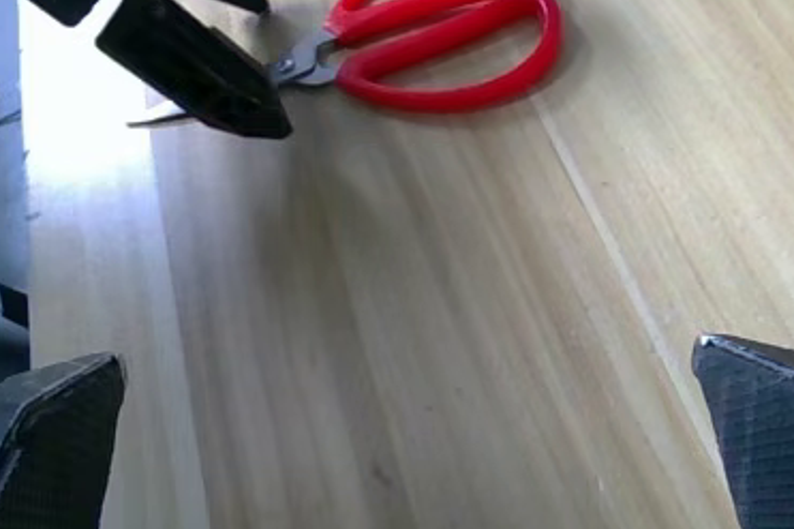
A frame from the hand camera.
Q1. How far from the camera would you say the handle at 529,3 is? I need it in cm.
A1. 31.1 centimeters

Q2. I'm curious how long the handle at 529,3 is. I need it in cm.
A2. 7.3 centimeters

